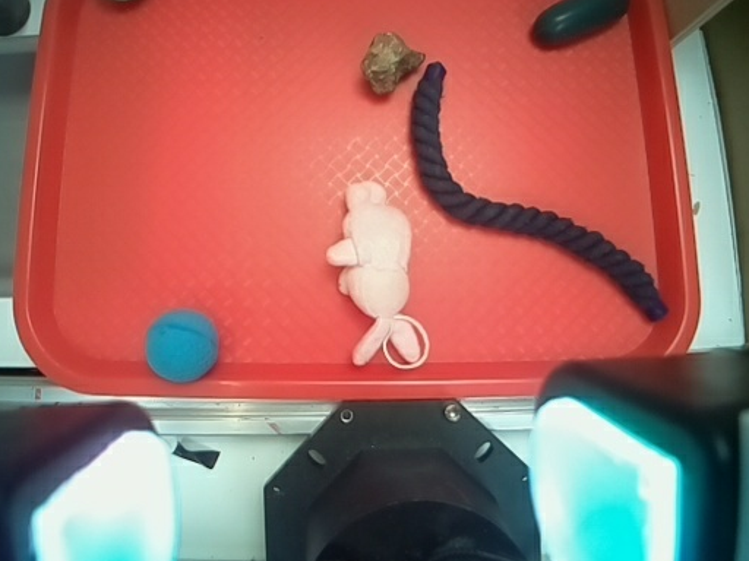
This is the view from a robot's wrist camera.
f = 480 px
**Question:** A vertical partition drawn in the image halfway between the plush and the pebble splits the picture in two. Which part holds the plush: left or right?
**Answer:** left

**Question:** In this photo, which way should my eyes move to go from the pebble to the rock, left or right?
**Answer:** left

**Question:** Taking the top-left corner as the origin, which would have the maximum y pixel coordinate, the plush or the pebble?
**Answer:** the plush

**Question:** Which would you need a smaller bag to carry, the pebble or the red tray located at (206, 102)?
**Answer:** the pebble

